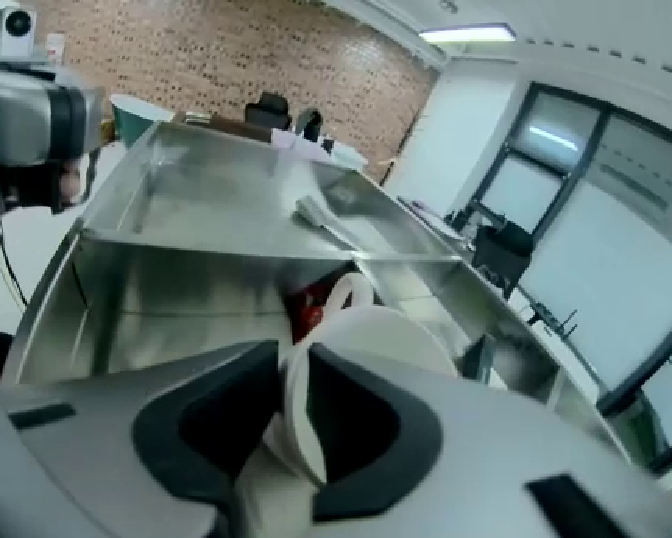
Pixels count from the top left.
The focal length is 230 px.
The extra depth of the spot at pixel (215, 55) over the spot at pixel (473, 332) is 1.48 m.
The actual distance between the spot at pixel (473, 332) and the spot at pixel (481, 322) is close to 0.02 m.
Between the spot at pixel (476, 123) and the spot at pixel (481, 322), the lens is nearest to the spot at pixel (481, 322).
Seen from the camera, the spot at pixel (457, 95) lies further off than the spot at pixel (215, 75) by about 0.42 m.
As far as I can tell, the spot at pixel (234, 325) is 0.21 m from the camera.
